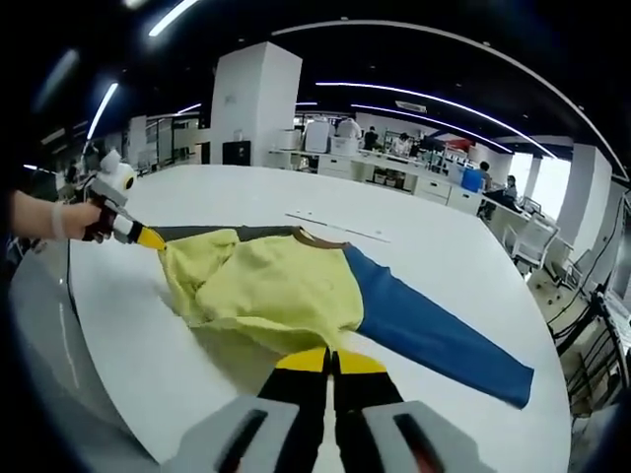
Seen from the camera, the point at <383, 114> lies at a depth of 5.181 meters.
Seen from the camera, the point at <221, 324> lies at a depth of 0.175 meters.
Seen from the camera, the point at <450, 326> lies at a depth of 0.264 meters.
